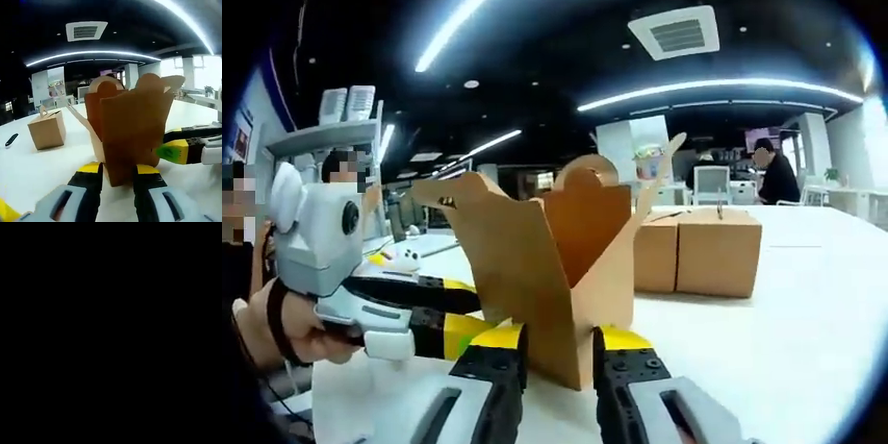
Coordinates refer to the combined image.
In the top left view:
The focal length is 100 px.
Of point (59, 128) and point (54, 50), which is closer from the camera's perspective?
point (59, 128)

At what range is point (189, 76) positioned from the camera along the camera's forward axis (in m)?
3.177

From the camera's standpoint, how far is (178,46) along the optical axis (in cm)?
256.5

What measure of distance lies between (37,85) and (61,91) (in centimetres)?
195.3

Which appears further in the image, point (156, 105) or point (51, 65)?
point (51, 65)

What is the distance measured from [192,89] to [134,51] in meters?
3.119

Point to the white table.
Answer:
(29,173)

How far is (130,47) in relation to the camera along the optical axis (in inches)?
130.44

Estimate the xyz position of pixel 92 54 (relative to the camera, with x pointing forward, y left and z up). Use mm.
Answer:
(4039, 907, 2684)

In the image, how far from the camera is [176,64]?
3.634m

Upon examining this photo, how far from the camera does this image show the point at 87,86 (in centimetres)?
246.7

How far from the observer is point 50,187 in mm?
102

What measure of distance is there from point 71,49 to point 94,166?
12.391 feet

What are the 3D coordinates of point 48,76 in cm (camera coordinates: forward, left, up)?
(319.4, 251.1, 141.8)

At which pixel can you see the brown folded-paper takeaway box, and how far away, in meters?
(131, 131), 0.099 meters

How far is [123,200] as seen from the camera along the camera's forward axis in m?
0.088

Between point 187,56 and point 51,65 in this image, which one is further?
point 51,65

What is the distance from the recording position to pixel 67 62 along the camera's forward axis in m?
4.238

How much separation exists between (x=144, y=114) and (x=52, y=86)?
4059 mm
